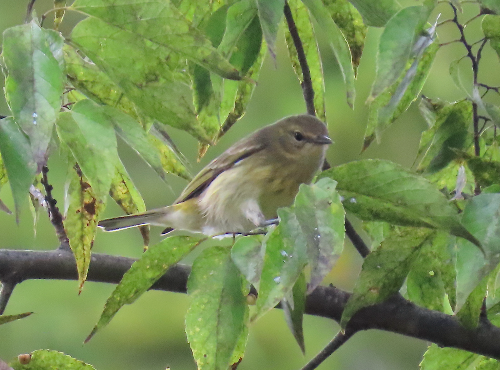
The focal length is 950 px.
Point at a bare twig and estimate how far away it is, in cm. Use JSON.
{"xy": [54, 211], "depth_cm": 44.5}
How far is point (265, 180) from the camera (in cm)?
60.1
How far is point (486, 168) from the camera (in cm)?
38.8
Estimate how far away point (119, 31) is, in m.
0.368
